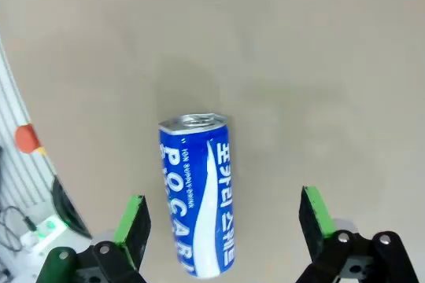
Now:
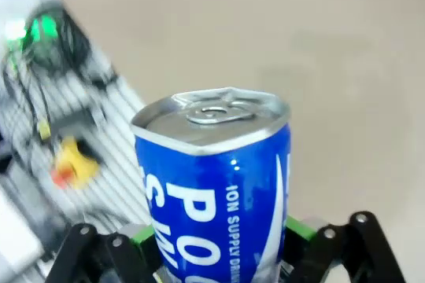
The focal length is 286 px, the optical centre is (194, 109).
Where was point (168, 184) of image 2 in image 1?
moved
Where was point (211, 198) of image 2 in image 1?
moved
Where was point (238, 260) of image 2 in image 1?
moved
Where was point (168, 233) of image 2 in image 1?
on the gripper
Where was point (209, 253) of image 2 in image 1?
moved
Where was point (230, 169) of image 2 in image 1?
moved
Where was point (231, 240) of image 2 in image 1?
moved
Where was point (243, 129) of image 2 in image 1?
moved
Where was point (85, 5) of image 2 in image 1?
out of view
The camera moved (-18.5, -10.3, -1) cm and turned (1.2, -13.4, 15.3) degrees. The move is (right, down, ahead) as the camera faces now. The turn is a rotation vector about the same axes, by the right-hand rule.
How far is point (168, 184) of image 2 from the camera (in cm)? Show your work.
In image 1: it moved, so can't triangulate
Estimated depth ≈ 8.1 cm
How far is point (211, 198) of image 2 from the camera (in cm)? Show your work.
In image 1: it moved, so can't triangulate
Estimated depth ≈ 7.7 cm
